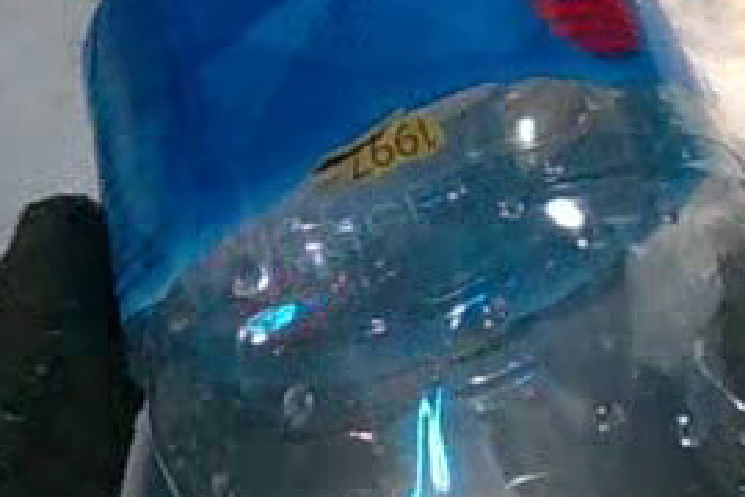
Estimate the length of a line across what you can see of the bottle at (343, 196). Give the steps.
Actual size ≈ 4.7 cm
Edges: (113, 244), (711, 122)
Apparent size = √((711 − 113)² + (244 − 122)²) = 610 px
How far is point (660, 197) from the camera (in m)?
0.079
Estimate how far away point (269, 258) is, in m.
0.077
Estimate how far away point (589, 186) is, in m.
0.079
